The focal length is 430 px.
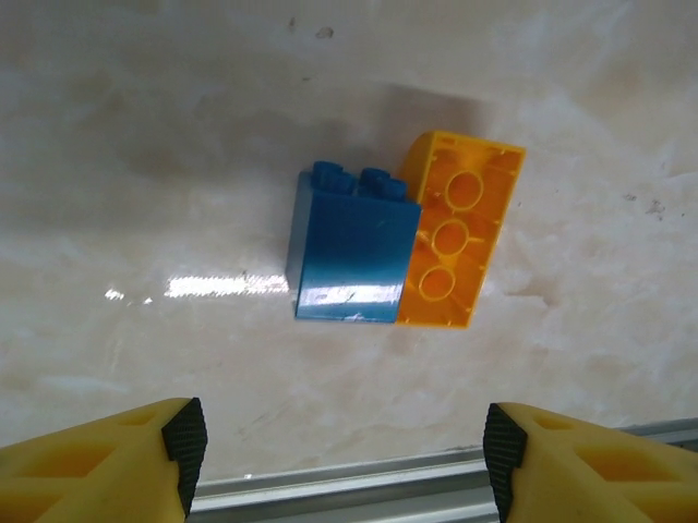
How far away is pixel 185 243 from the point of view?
14.2cm

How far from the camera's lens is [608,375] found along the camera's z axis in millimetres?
211

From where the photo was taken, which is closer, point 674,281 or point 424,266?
point 424,266

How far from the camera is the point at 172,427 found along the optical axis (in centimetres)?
7.8

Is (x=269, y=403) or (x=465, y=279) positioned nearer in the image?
(x=465, y=279)

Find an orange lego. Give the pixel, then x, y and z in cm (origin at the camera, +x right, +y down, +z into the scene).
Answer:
(458, 234), at (3.8, -1.0, 14.0)

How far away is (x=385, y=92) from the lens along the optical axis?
0.14m

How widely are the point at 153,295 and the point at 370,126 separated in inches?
3.66

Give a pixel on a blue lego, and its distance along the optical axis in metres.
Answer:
(354,256), 0.122 metres

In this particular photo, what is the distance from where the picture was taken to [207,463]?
0.588 ft

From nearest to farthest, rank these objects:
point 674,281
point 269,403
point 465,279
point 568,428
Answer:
1. point 568,428
2. point 465,279
3. point 269,403
4. point 674,281

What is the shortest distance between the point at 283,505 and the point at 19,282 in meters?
0.16

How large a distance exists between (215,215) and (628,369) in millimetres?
210

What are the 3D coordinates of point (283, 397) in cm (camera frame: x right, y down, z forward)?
(-2.4, 5.4, 17.4)

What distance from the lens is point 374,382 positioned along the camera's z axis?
0.18 meters

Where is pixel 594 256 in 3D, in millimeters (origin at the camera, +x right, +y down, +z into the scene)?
(107, -4, 181)

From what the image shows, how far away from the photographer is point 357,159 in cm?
14.4

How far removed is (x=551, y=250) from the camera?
0.17 metres

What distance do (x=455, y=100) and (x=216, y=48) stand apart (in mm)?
77
